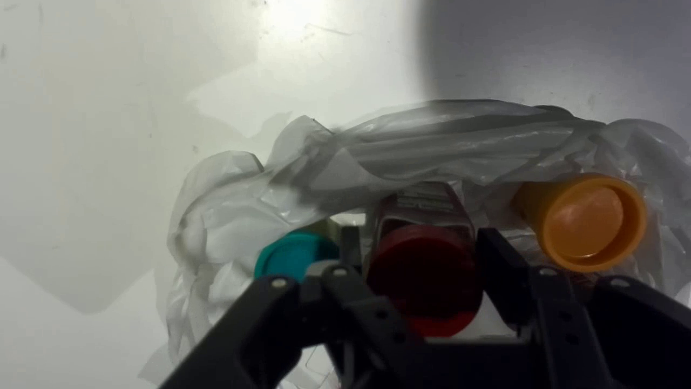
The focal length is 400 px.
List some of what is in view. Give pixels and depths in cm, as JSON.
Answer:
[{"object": "orange tub", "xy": [593, 223], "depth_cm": 19.9}, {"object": "red-capped bottle", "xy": [424, 281], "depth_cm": 15.9}, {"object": "teal-lidded tub", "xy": [294, 254], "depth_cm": 19.6}]

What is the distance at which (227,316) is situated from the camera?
0.102 meters

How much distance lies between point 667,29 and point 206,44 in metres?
0.260

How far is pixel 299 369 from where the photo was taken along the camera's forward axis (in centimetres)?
28.1

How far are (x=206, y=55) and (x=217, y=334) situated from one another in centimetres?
18.5

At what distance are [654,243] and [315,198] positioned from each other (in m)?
0.177

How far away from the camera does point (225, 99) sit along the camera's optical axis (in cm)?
23.8

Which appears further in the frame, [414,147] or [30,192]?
[30,192]

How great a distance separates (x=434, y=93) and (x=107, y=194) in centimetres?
21.7

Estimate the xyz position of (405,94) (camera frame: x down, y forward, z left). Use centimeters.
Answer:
(-6.0, 23.5, -3.5)

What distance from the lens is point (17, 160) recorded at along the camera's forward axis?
252 millimetres

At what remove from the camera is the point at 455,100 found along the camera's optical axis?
235 mm

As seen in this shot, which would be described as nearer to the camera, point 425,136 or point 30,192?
point 425,136

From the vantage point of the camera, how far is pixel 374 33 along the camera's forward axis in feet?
0.739

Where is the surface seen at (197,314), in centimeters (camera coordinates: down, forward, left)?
(7.2, 24.3, 9.2)

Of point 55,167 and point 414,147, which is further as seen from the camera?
point 55,167

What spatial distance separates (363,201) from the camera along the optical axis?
0.613 feet

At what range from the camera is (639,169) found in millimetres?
196
